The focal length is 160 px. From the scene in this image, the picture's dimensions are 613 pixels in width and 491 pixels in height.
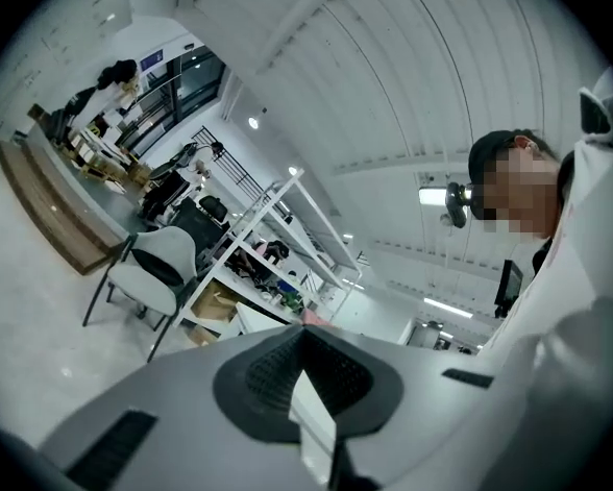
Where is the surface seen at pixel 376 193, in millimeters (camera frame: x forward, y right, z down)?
(2285, 1099, -814)

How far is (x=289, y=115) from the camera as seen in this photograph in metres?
1.739

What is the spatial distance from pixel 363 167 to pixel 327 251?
4.822 feet

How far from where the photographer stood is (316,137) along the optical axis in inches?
79.76

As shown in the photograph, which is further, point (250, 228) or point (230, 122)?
point (230, 122)

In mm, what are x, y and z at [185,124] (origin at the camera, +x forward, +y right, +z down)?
(3750, -4128, -4201)

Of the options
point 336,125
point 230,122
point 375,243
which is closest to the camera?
point 336,125

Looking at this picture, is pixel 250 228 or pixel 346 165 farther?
pixel 346 165

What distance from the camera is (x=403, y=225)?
244.2cm

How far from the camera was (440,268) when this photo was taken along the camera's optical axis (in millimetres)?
2307

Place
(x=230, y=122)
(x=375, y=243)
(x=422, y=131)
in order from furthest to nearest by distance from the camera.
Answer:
1. (x=230, y=122)
2. (x=375, y=243)
3. (x=422, y=131)

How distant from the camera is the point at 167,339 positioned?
2.736ft

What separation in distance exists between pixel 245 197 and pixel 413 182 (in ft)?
20.551

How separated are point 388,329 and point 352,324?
1233mm

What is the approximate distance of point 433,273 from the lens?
2820 millimetres

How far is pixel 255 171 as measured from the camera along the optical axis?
21.316 feet

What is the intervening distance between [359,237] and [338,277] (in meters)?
0.987

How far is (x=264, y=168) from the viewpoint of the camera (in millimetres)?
6689

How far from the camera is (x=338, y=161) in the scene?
2.201m

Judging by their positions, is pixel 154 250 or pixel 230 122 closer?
pixel 154 250

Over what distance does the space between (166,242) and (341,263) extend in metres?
2.517

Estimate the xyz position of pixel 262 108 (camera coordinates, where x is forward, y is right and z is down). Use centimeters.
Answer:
(436.3, -150.7, -479.4)

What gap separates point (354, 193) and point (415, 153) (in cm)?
125.0
